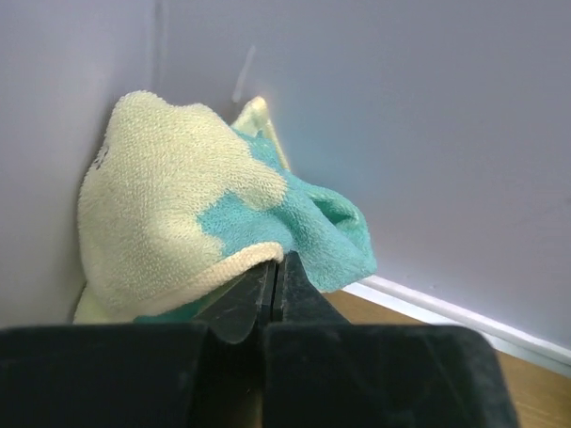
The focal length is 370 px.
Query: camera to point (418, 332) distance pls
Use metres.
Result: 0.034 m
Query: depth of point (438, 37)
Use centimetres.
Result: 12.3 cm
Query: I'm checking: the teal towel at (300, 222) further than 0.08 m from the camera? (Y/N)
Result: Y
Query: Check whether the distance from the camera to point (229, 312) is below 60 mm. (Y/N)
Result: N
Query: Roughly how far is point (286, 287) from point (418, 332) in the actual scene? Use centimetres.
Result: 7.1 cm
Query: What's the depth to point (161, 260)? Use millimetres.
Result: 126 mm
